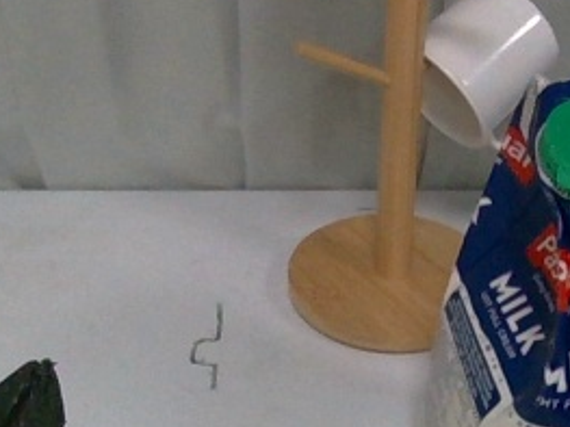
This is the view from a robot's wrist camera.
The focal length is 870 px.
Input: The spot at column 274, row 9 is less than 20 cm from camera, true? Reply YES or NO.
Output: NO.
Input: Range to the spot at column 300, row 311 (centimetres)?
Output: About 51.1 cm.
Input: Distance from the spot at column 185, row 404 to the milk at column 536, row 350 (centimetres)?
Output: About 21.9 cm.
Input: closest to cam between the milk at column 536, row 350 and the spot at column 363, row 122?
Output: The milk at column 536, row 350.
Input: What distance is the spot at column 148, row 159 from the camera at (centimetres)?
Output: About 60.7 cm.
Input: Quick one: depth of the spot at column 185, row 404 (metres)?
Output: About 0.457 m.
